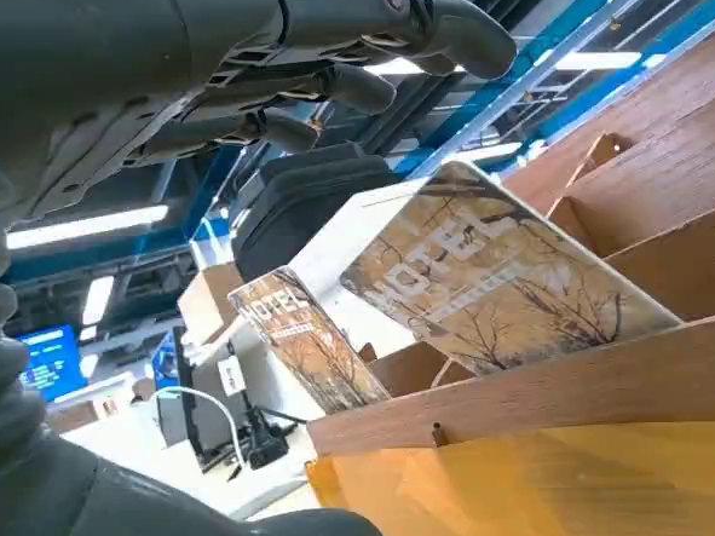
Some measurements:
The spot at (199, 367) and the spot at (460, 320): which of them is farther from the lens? the spot at (199, 367)
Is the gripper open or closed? Open
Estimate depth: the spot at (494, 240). roughly 3.5 in
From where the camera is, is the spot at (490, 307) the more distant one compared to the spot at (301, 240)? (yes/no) no
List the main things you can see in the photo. Robot hand, printed cards, wooden holder, screens, ceiling lights
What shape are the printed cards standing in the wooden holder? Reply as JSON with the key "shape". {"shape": "rectangle"}
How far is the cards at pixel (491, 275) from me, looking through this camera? roughly 3.8 in
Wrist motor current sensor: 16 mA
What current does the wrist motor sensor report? The wrist motor sensor reports 16 mA.
